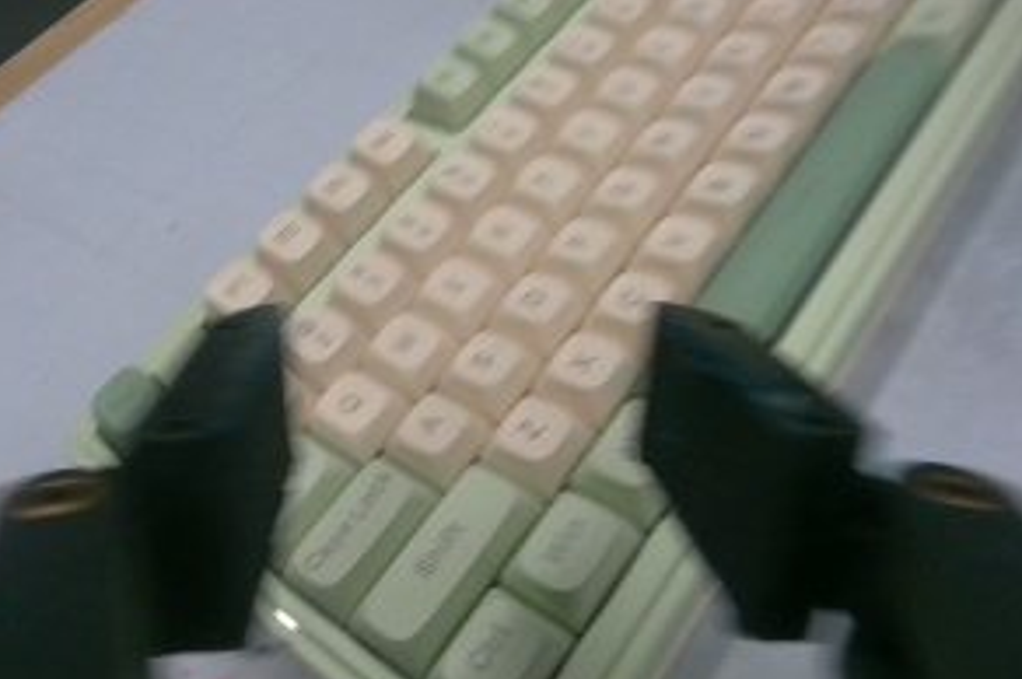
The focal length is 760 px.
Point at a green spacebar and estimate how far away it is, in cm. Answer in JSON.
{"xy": [764, 278], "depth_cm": 15.8}
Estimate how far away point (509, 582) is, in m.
0.14
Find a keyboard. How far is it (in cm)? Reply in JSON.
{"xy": [701, 148], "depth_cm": 18.4}
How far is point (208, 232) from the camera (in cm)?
26.7
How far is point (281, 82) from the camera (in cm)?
31.1
